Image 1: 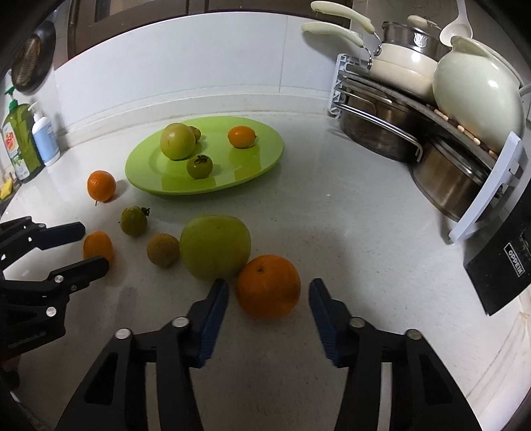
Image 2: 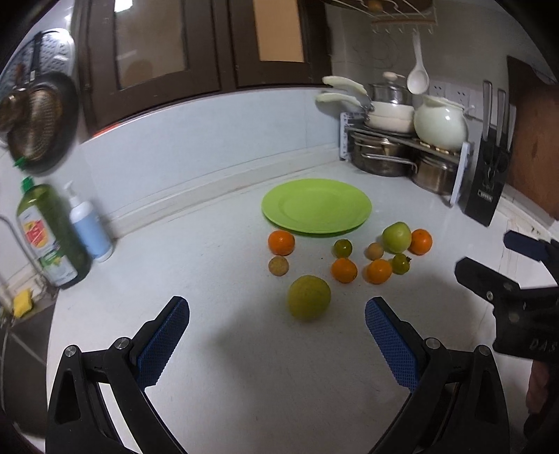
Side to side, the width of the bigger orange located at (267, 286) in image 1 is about 40 millimeters.
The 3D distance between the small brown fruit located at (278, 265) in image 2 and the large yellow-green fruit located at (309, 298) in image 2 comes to 83 millimeters.
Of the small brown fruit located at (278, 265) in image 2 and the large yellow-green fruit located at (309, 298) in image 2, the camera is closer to the large yellow-green fruit.
